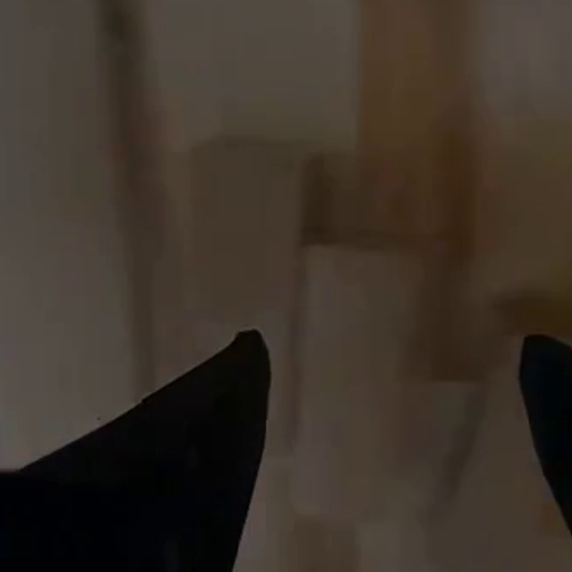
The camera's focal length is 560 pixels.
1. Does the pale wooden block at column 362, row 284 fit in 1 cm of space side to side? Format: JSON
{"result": false}
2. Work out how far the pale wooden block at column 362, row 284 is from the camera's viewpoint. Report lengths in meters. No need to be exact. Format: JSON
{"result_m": 0.14}
